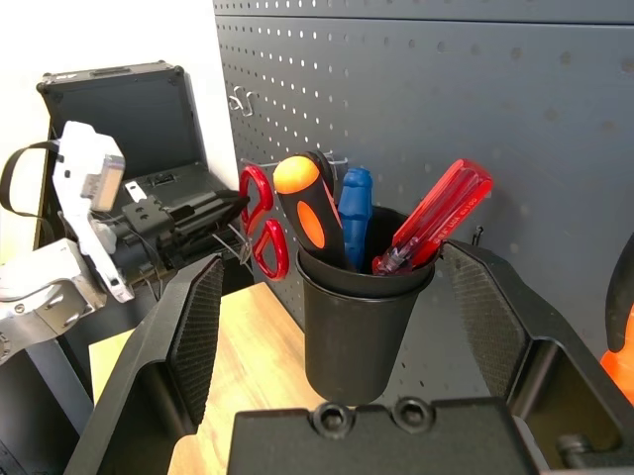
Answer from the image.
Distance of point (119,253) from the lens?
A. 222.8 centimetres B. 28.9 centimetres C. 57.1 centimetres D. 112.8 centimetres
B
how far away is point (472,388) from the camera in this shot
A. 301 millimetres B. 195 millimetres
A
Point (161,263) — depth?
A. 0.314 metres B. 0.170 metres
A
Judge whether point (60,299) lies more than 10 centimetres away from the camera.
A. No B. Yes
B
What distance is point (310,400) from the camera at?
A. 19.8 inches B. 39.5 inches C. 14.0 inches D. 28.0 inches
A
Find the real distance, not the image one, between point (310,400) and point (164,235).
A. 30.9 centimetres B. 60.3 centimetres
A
